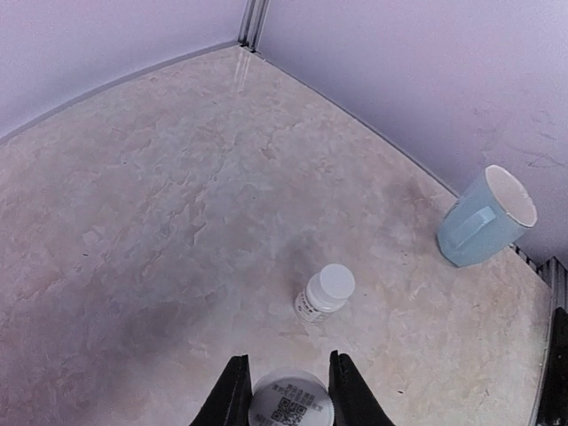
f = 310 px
**Which is the smaller physical object here, the white bottle at (330, 287) or the pale blue mug at (493, 212)? Return JSON.**
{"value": "white bottle"}

**If the white bottle at (330, 287) were picked up and set down at the pale blue mug at (493, 212), which way would it have moved across the image: left or right? Return JSON.**
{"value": "right"}

**Direction in the image for moving the white bottle at (330, 287) to the pale blue mug at (493, 212)? Answer up or down. Return JSON.**
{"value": "up"}

